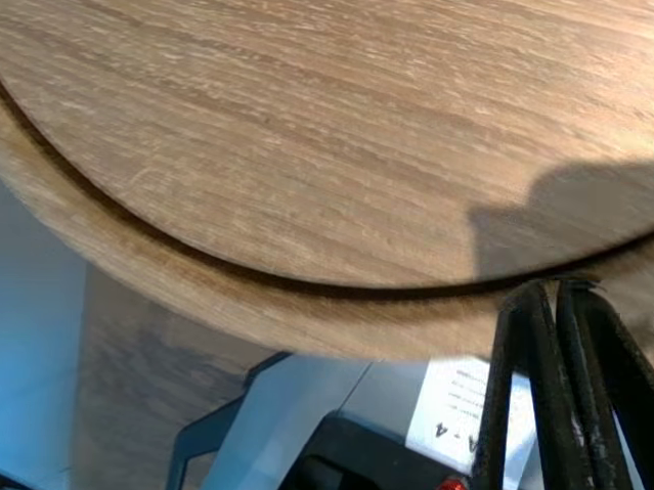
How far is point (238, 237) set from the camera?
209 mm

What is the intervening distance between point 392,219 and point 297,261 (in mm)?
36

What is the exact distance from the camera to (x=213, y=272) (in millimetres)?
214

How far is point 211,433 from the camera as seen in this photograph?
703 mm

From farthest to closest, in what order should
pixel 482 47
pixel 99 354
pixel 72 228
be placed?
pixel 99 354 > pixel 72 228 > pixel 482 47

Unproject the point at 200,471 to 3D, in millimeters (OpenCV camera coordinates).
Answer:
(-132, 241, 714)

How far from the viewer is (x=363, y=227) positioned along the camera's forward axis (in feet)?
0.61

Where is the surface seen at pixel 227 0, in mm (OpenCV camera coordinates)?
(-28, -71, 204)

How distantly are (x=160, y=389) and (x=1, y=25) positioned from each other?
2.617ft

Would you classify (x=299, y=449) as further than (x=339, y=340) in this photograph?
Yes

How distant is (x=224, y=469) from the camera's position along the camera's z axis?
0.66 metres

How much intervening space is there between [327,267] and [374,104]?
4.9 centimetres

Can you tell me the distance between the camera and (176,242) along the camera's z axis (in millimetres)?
220

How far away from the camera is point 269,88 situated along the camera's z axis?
0.649ft

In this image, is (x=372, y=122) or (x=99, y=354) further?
(x=99, y=354)

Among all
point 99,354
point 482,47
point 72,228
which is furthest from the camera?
point 99,354

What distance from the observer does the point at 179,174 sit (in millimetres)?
217

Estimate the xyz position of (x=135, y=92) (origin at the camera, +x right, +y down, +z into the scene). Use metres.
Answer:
(-0.059, -0.047, 0.222)

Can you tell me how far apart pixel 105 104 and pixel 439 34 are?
0.11 meters

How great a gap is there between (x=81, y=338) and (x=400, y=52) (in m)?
0.97

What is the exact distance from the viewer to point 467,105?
0.563 ft

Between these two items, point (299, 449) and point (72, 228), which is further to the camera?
point (299, 449)
